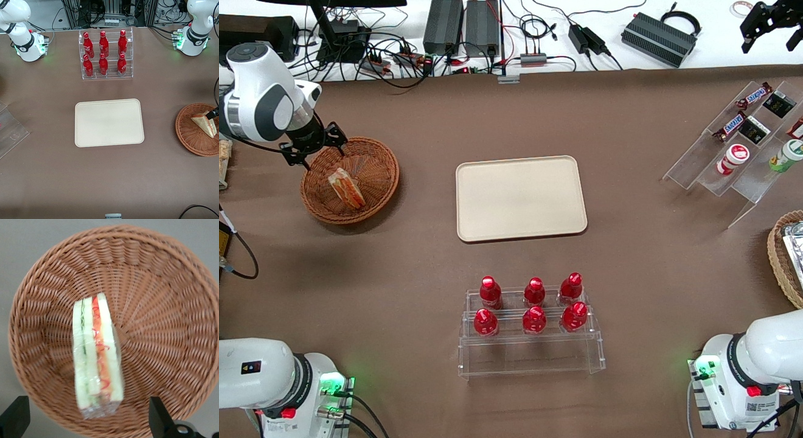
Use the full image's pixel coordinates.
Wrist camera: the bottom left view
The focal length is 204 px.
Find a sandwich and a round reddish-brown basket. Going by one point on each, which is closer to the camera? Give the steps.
Sandwich: at (96, 353), depth ≈ 23.2 cm
Round reddish-brown basket: at (173, 311), depth ≈ 29.8 cm
Depths: 23.2 < 29.8
Closer: sandwich
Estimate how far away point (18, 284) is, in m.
0.316
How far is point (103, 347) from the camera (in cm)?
23.5
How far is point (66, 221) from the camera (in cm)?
29.9
